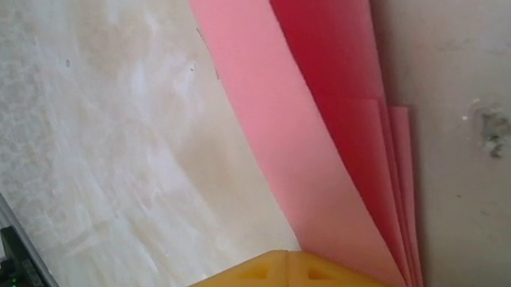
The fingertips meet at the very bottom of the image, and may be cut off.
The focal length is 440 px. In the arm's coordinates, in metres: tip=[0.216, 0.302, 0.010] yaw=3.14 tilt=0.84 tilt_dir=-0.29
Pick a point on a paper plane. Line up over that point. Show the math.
Paper plane: pixel (300, 3)
Spot straight below the gripper: (299, 269)
Error right in the picture ≈ 0.005 m
Error up in the picture ≈ 0.056 m
Picture right, in the arm's axes = (cos(yaw), sin(yaw)) = (cos(3.14), sin(3.14)) = (-1.000, 0.002)
Picture up, in the arm's axes = (-sin(yaw), cos(yaw)) = (-0.002, -1.000)
Move = error right × picture right + error up × picture up = 0.005 × (-1.000, 0.002) + 0.056 × (-0.002, -1.000) = (-0.005, -0.056) m
Goal = tip + move = (0.216, 0.302) + (-0.005, -0.056) = (0.211, 0.246) m
Distance to move = √((-0.005)² + (-0.056)²) = 0.056 m
Lined up already (within 0.02 m)? 0.056 ≥ 0.02, so no
